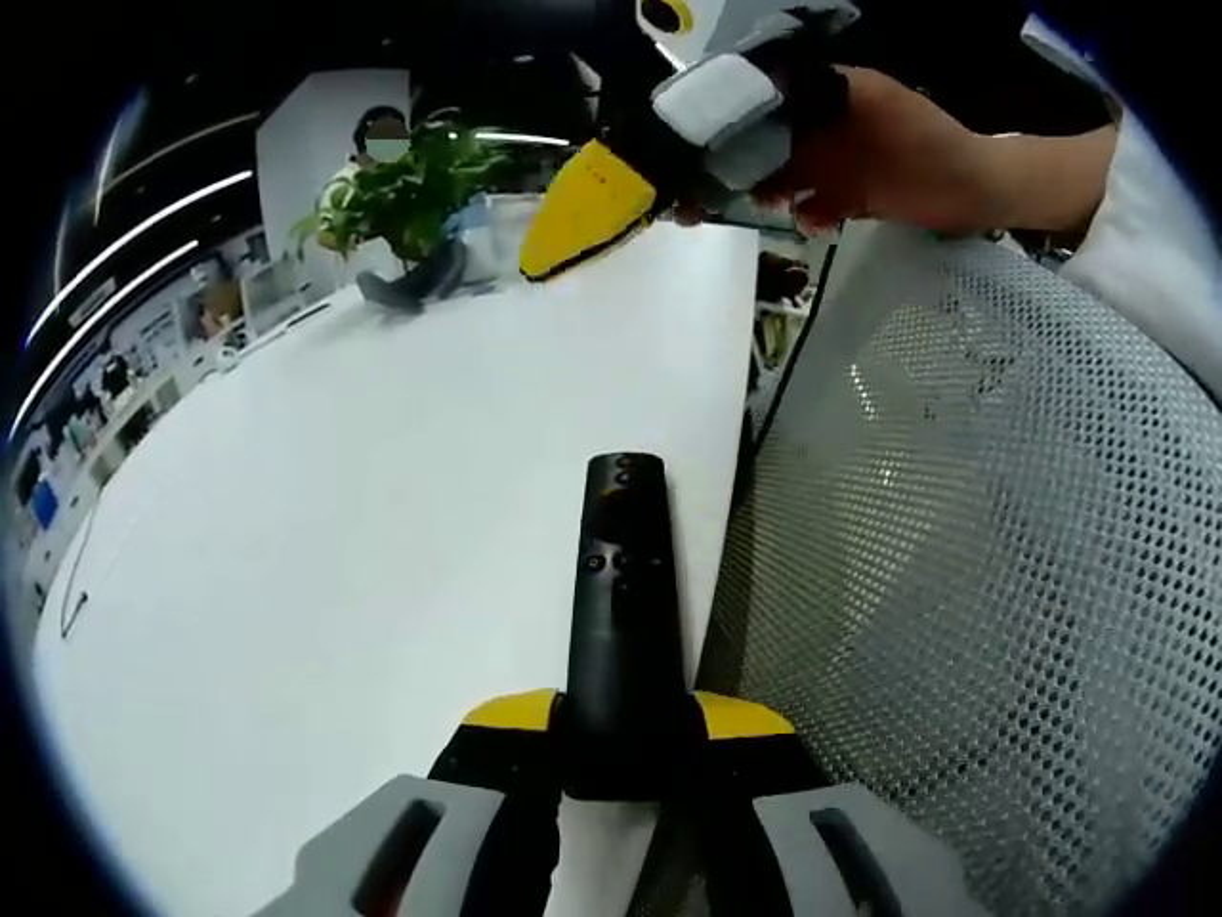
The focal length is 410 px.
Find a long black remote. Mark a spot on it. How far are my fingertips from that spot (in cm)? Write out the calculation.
Where the fingertips would meet: at (623, 645), depth ≈ 12.4 cm
Long black remote: at (625, 711), depth ≈ 9.7 cm
Ahead = object depth - fingertip depth = 9.7 - 12.4 = -2.7 cm
Right of the fingertips ≈ 0.1 cm
Down from the fingertips ≈ 0.9 cm
Total distance = √(ahead² + right² + down²) = √((-2.7)² + 0.1² + 0.9²) = 2.8 cm
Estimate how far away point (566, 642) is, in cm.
14.3
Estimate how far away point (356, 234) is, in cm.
43.2
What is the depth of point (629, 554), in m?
0.133
